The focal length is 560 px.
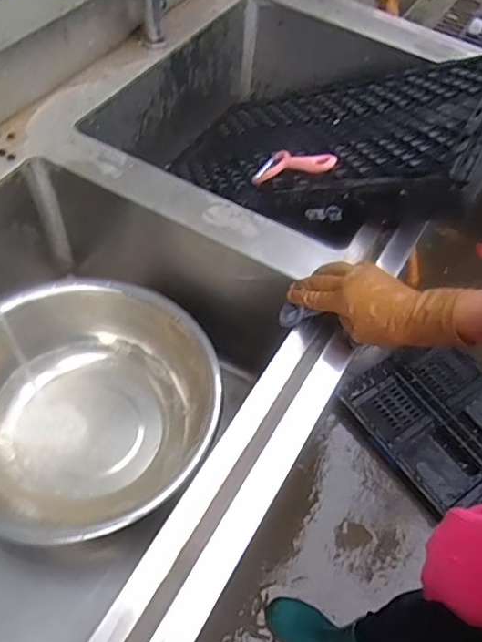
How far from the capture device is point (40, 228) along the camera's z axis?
2.659 feet

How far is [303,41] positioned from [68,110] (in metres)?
0.477

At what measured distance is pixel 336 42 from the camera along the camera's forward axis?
3.309 feet

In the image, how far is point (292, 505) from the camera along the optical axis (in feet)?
4.092

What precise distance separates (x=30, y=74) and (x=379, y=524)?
42.77 inches

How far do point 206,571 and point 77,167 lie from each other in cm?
83.4

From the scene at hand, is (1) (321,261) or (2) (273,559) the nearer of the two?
(1) (321,261)

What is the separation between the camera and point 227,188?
0.860 m

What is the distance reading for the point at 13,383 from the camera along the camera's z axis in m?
0.785

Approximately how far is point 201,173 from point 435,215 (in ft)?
1.407

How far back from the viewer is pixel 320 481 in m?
1.279

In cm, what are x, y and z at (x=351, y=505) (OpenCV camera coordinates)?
(25.3, 42.6, 125.0)

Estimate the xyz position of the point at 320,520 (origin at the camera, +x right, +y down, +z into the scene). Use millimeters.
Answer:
(179, 451, 1228)

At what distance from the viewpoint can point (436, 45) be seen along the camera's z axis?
94.6 cm

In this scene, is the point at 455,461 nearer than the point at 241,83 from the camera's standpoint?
No

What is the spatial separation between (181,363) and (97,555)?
0.270 metres

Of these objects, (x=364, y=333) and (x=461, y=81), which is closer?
(x=364, y=333)

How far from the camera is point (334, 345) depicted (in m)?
0.601

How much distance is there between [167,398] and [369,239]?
0.351 meters

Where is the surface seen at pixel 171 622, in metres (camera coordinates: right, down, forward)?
(-0.134, 0.584, 1.051)

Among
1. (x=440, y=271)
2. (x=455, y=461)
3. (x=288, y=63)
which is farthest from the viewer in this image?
(x=440, y=271)

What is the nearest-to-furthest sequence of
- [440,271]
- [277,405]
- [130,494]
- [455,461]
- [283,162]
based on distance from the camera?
[277,405]
[130,494]
[283,162]
[455,461]
[440,271]

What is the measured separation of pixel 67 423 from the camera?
75.8cm
